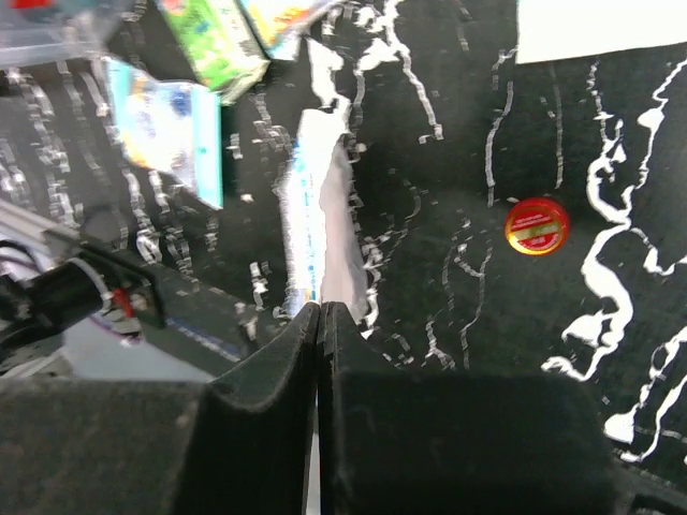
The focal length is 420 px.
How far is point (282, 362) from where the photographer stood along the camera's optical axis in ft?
0.29

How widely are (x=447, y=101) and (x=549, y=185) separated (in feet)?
0.19

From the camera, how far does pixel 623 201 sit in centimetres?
16.6

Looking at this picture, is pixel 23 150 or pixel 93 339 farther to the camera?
pixel 93 339

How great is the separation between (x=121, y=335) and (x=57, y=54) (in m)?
0.35

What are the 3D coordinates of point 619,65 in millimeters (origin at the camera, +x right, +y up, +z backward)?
(97, 69, -147)

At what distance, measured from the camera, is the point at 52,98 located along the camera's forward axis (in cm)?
35.2

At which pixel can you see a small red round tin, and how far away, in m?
(537,225), 0.182 m

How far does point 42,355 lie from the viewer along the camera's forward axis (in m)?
0.40

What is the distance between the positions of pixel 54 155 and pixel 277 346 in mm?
416

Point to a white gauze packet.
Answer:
(323, 232)

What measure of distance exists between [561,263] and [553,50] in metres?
0.09

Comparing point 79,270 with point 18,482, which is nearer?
point 18,482

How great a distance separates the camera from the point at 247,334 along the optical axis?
365 millimetres

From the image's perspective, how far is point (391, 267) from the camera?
245 millimetres

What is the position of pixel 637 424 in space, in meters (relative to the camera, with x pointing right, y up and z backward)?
(0.147, -0.082, -0.209)

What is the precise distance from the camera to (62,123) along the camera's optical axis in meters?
0.36

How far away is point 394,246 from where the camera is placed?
0.24 m

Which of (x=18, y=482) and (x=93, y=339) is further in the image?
(x=93, y=339)
